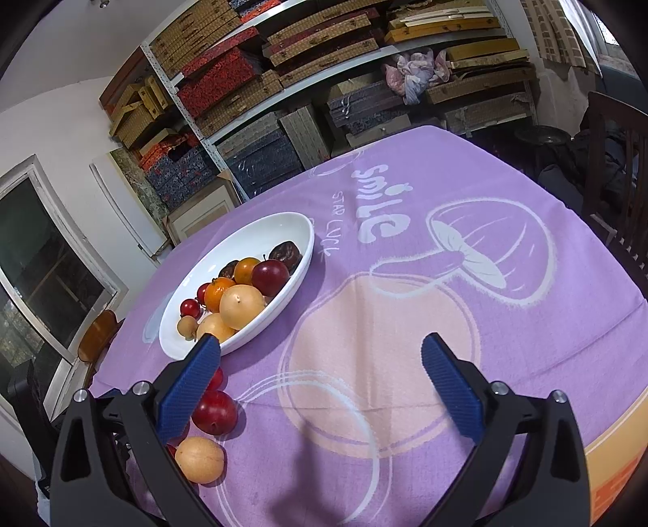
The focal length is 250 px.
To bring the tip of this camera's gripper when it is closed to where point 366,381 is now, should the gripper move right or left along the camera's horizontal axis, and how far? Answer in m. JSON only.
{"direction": "right", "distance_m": 0.031}

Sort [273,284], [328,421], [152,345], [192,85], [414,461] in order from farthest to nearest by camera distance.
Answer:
[192,85] > [152,345] > [273,284] > [328,421] > [414,461]

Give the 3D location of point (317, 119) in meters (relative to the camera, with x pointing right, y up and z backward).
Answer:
(-0.014, 0.814, -1.204)

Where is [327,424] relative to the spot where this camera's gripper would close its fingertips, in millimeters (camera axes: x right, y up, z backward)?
(4, -70, -16)

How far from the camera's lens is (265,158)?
1.30 m

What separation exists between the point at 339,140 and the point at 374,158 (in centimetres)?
95.4

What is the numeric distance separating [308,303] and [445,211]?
0.597 ft

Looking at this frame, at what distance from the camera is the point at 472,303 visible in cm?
15.9

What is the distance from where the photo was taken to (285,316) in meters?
0.25

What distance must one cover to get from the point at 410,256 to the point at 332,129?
1313 millimetres

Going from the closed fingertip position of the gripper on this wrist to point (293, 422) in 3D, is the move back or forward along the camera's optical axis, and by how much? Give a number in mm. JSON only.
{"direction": "forward", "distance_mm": 27}

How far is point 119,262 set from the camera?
3.897 ft

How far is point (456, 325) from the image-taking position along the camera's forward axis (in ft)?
0.51

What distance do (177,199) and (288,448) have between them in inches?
71.53

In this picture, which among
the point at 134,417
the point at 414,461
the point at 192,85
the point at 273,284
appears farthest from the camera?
the point at 192,85

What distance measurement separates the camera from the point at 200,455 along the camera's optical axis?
13.3 centimetres

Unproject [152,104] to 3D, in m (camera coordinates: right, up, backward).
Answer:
(-1.093, 1.062, -1.086)

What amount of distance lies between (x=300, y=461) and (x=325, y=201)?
382mm

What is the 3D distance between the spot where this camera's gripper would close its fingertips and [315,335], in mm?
85

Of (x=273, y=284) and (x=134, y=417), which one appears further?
(x=273, y=284)

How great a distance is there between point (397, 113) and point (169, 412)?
53.57 inches

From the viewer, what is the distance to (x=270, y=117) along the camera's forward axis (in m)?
1.16

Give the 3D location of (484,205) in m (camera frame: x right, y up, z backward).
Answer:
(0.182, 0.069, -0.226)

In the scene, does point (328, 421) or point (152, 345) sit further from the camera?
point (152, 345)

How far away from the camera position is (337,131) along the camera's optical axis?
126.6 centimetres

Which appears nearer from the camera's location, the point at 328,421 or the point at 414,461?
the point at 414,461

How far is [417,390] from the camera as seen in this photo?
0.441ft
